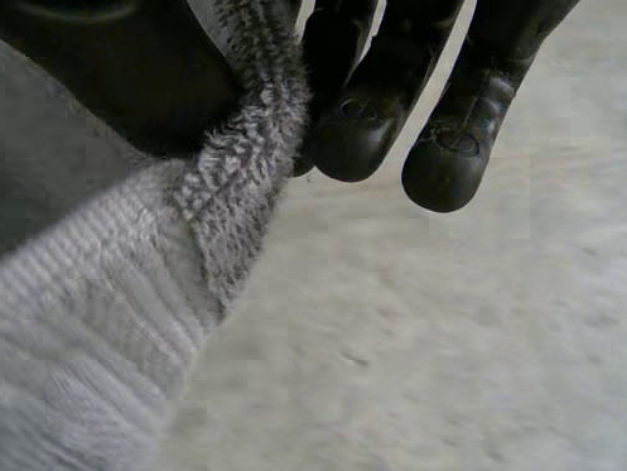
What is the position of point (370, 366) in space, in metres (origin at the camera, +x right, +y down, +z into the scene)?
(0.059, 0.138, 0.534)

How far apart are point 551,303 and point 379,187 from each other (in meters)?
0.241

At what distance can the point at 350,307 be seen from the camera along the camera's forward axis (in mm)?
551

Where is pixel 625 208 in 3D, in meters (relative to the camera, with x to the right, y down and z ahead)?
(0.403, -0.035, 0.663)

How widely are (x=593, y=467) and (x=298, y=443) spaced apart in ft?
1.019

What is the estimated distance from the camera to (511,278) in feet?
1.969

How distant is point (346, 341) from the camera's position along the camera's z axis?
0.538 meters

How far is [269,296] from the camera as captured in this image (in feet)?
1.766

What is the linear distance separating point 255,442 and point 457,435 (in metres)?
0.208

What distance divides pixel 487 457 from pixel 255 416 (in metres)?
0.241

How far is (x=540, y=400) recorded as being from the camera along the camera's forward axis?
21.87 inches

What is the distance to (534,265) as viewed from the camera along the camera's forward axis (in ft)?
2.005

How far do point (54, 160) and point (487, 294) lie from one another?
51.2 cm

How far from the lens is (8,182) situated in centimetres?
51.5

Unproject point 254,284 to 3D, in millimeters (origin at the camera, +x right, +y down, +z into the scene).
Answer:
(-65, 53, 539)

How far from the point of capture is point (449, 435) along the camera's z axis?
1.726ft

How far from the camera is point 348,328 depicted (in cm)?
54.3

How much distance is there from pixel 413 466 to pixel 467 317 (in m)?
0.168
